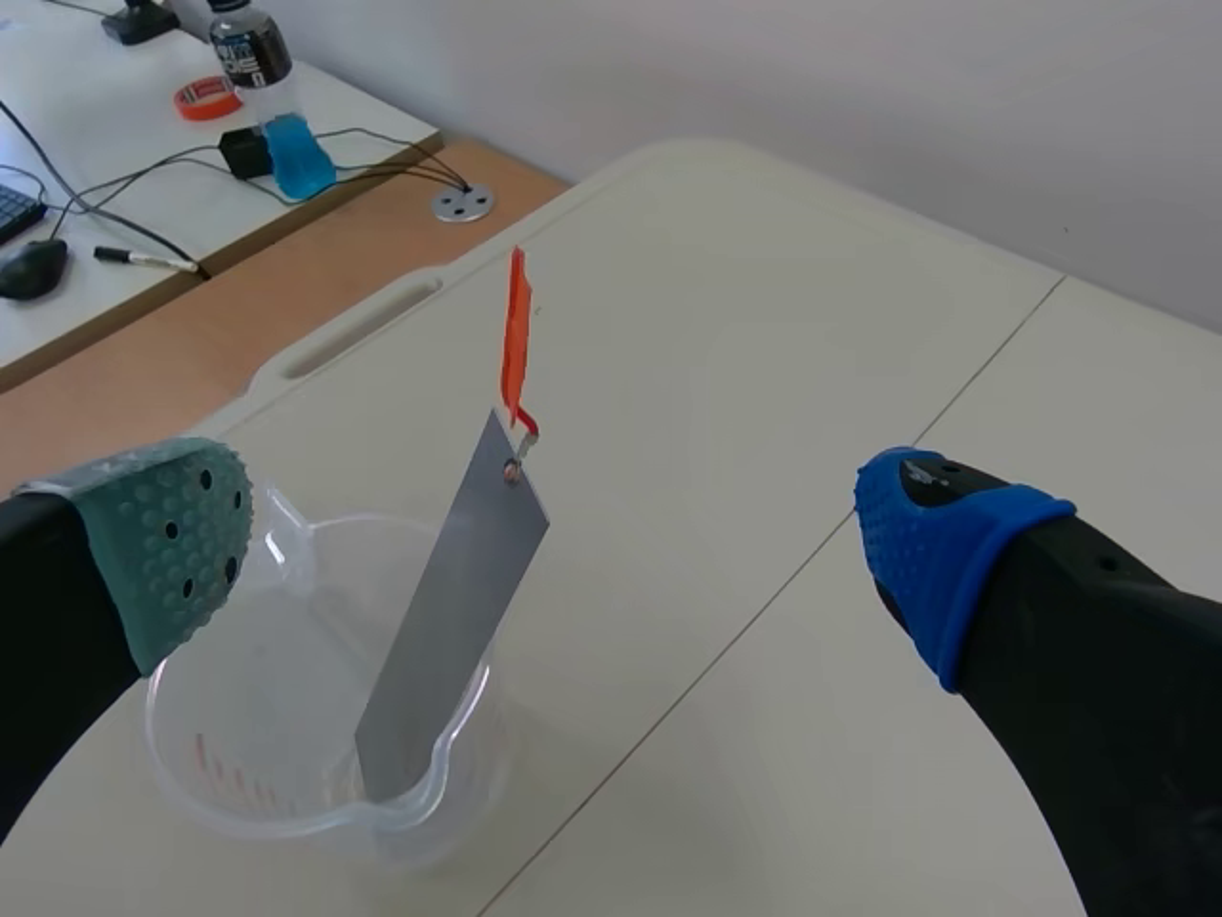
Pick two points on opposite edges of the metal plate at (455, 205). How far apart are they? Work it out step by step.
True size ≈ 7.2 cm
Edges: (432, 208), (492, 200)
Size in pixels = sqrt((492 - 432)^2 + (208 - 200)^2) = 61 px
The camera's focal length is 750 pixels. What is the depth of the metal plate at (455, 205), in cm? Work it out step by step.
Depth = focal length * true size / size in pixels = 750 * 7.2 / 61 = 88.5 cm
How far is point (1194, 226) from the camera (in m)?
0.47
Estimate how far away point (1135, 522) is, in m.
0.31
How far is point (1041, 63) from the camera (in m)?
0.47
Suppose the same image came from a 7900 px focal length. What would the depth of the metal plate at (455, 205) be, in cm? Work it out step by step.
Depth = focal length * true size / size in pixels = 7900 * 7.2 / 61 = 932.5 cm
